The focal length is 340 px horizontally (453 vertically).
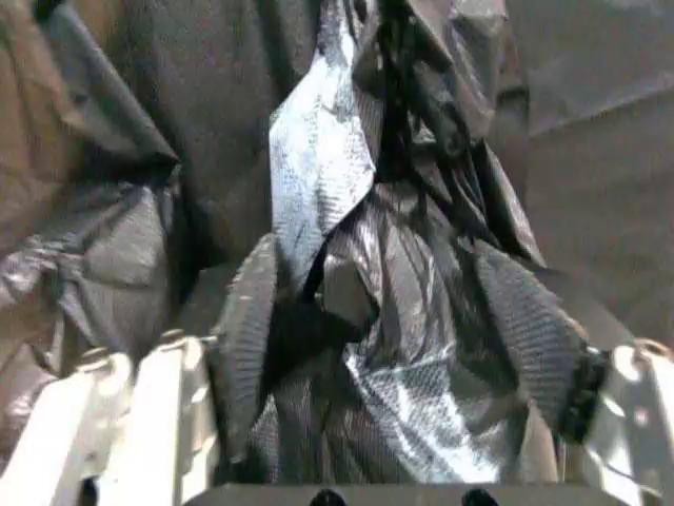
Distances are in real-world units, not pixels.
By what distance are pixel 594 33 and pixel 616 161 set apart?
0.039 m

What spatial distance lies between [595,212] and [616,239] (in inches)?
0.46

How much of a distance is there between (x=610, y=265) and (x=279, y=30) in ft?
0.509

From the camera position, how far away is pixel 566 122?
0.138 m

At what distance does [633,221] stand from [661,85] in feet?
0.127

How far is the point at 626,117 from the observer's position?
0.431 feet

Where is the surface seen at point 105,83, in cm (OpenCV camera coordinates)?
(-9.4, -5.3, 13.9)

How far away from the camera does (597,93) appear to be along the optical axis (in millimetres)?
132

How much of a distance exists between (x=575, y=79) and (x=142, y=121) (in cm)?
17.9

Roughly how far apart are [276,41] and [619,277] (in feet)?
0.526

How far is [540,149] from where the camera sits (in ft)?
0.464

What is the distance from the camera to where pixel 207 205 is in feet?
0.529

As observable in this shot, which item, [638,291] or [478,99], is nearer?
[478,99]

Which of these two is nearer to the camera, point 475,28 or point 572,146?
point 475,28

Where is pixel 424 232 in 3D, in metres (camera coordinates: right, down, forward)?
(0.029, -0.006, 0.110)

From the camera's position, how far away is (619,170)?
134mm

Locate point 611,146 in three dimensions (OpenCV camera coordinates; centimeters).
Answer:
(11.0, -3.3, 13.4)

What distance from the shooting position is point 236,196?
0.530 ft

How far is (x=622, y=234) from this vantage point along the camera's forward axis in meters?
0.136

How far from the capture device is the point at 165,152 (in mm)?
150
